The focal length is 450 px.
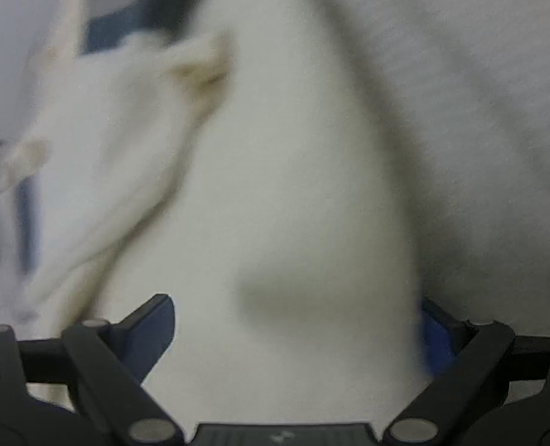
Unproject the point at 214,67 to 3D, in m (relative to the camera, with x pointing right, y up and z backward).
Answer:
(-0.028, 0.070, -0.193)

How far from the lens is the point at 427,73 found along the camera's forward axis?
0.148 m

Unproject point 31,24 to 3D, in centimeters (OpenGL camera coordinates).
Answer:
(-70.3, 56.0, -105.8)

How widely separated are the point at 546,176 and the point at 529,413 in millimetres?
87

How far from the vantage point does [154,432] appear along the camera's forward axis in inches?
2.31

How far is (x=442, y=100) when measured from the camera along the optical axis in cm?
14.4

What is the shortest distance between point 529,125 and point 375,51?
6.9cm

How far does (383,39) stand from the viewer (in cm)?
16.2

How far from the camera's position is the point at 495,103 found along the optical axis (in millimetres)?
130

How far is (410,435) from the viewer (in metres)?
0.057

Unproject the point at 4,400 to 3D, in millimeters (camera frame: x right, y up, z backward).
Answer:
(-44, -29, -59)

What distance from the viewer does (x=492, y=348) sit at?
80mm

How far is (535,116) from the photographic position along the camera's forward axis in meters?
0.120

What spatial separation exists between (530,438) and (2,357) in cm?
9.2

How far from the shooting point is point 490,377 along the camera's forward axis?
0.072 metres
